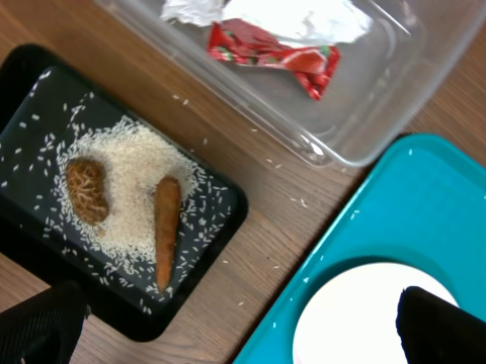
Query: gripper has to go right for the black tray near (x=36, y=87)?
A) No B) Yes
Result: A
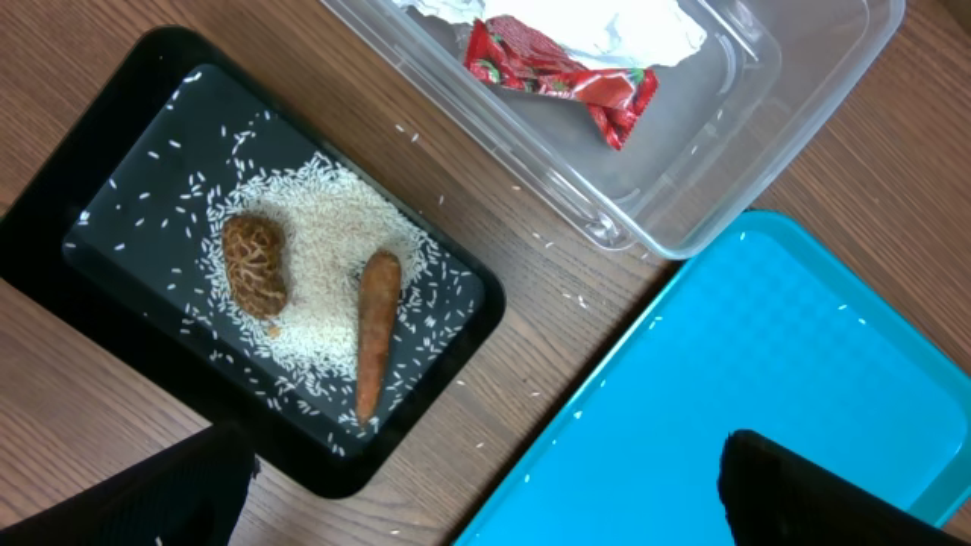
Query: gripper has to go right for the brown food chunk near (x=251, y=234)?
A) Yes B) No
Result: B
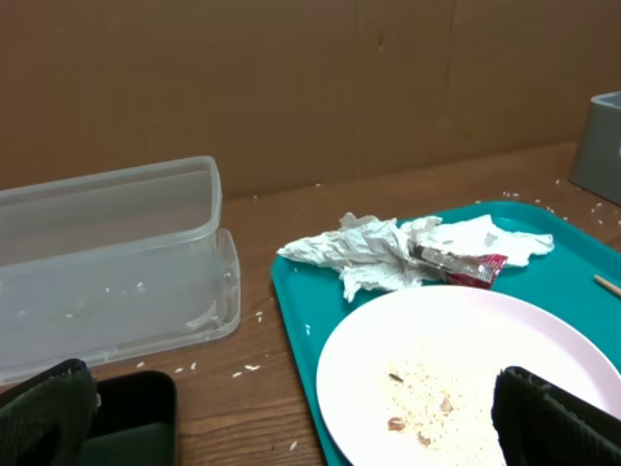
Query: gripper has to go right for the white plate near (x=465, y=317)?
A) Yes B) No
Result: A
